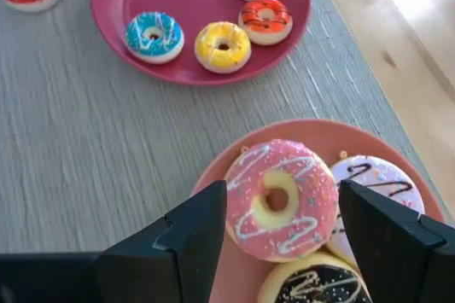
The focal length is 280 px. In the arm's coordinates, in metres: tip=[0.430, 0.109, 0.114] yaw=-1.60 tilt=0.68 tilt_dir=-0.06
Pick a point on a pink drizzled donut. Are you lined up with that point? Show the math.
Pink drizzled donut: pixel (277, 201)
Spot straight below the gripper: (274, 215)
Error right in the picture ≈ 0.003 m
Error up in the picture ≈ 0.010 m
Picture right, in the arm's axes = (cos(yaw), sin(yaw)) = (cos(-1.60), sin(-1.60)) = (-0.029, -1.000)
Picture up, in the arm's axes = (-sin(yaw), cos(yaw)) = (1.000, -0.029)
Move = error right × picture right + error up × picture up = 0.003 × (-0.029, -1.000) + 0.010 × (1.000, -0.029) = (0.010, -0.003) m
Target = tip + move = (0.430, 0.109) + (0.010, -0.003) = (0.440, 0.106) m
Length of the move = √(0.010² + (-0.003)²) = 0.010 m
Lined up (within 0.02 m)? 0.010 < 0.02, so yes
